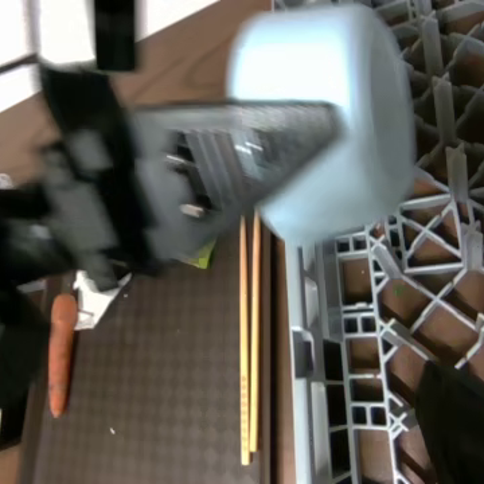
1. Robot, is the thin wooden chopstick at (245, 309) under 20 inches from your finger tips?
yes
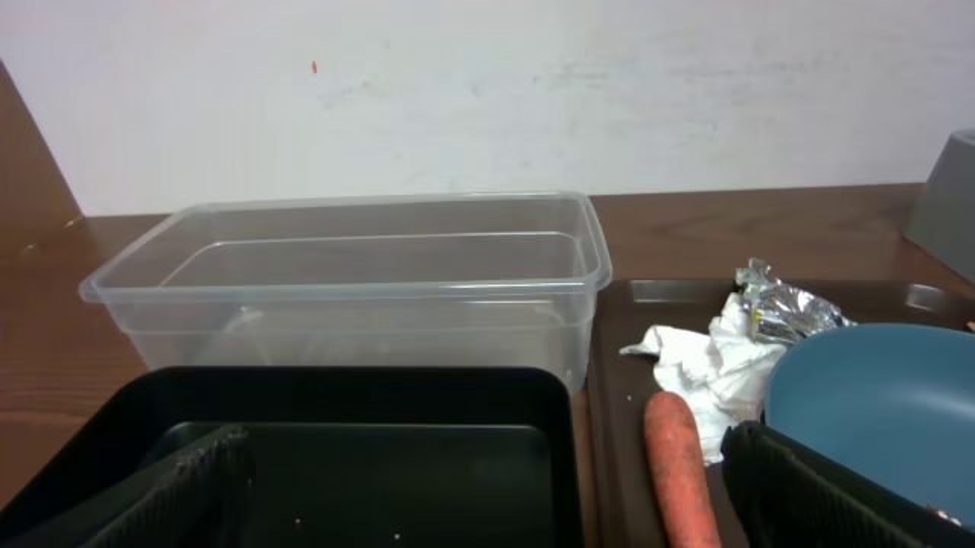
2. Robot, is the black tray at (415, 455) under 5 inches from your finger tips?
no
